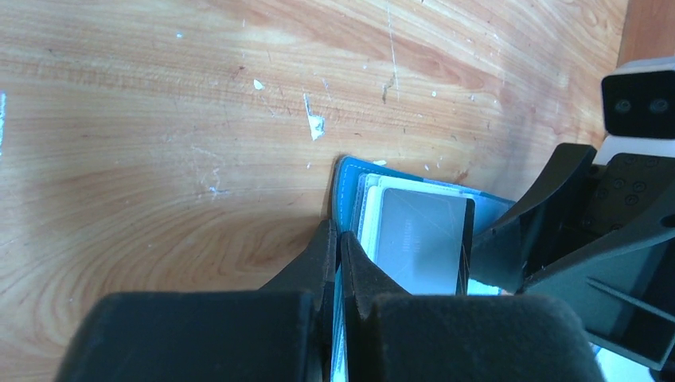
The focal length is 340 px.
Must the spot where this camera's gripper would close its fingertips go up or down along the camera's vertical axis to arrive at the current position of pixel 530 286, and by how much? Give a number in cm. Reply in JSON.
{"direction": "down", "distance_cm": 1.8}

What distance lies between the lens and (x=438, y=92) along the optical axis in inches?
7.45

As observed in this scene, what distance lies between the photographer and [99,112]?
9.4 centimetres

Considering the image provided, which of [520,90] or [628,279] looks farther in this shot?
[520,90]

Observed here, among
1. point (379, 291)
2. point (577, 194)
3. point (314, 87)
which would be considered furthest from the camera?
point (577, 194)

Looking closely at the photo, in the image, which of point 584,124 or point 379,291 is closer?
point 379,291

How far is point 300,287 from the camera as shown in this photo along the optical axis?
83mm

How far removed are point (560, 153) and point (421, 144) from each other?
0.100 meters

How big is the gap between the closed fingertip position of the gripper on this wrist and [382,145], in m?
0.050

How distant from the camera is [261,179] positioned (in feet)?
0.422

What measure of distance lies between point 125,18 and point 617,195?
0.794ft

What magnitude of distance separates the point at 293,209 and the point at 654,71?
210mm

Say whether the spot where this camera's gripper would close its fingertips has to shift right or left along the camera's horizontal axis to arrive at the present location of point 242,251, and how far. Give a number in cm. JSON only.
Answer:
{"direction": "left", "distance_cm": 3.7}

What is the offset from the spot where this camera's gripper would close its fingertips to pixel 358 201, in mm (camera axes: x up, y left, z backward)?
(15, -7, -5)

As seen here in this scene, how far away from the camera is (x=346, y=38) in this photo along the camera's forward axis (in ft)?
0.472

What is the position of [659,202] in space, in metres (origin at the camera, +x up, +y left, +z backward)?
(-0.004, -0.145, -0.156)

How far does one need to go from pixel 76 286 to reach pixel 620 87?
0.279m

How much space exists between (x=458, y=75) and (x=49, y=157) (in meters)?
0.191

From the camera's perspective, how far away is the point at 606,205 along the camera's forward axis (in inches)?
7.64

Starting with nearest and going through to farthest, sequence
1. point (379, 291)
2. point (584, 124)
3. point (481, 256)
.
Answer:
point (379, 291) → point (481, 256) → point (584, 124)

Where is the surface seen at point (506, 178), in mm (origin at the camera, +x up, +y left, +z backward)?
(12, -124, -260)

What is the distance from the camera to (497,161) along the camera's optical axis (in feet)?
0.807

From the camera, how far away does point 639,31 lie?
0.386 metres

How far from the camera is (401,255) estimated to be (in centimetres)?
16.5

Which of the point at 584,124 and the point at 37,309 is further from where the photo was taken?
the point at 584,124

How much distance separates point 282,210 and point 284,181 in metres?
0.012

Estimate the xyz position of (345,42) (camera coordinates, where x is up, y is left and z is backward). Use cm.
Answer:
(6.4, -0.1, -14.4)
